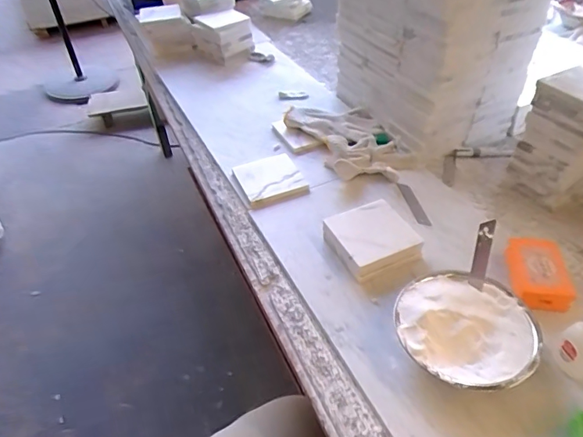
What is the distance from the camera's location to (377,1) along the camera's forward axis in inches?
30.02

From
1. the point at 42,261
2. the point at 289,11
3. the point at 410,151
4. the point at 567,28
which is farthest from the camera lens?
the point at 42,261

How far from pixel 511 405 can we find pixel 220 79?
920 millimetres

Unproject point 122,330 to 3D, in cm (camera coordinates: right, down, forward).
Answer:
(-57.5, 38.4, 160.3)

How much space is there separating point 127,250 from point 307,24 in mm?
1135

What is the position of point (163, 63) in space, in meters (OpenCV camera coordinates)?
(-0.336, -0.409, 1.231)

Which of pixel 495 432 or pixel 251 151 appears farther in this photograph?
pixel 251 151

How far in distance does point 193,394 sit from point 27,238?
3.525 feet

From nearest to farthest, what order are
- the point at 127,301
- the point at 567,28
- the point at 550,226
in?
the point at 550,226
the point at 567,28
the point at 127,301

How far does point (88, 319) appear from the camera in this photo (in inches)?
65.74

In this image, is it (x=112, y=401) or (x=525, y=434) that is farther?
(x=112, y=401)

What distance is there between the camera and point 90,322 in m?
1.660

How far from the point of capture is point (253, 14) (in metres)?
1.373

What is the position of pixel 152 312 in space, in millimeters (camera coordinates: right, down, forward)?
(-484, 330, 1636)

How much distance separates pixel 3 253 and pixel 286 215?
1.635 metres

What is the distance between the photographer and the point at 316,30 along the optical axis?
1.386m

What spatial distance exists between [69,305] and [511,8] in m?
1.664

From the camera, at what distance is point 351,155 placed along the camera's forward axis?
2.556ft

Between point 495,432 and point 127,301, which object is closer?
point 495,432

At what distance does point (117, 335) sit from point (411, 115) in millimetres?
1266

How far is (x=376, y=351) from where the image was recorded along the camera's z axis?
0.529 metres

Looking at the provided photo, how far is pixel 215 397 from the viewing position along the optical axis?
141.0cm

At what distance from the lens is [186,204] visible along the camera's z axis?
76.28 inches
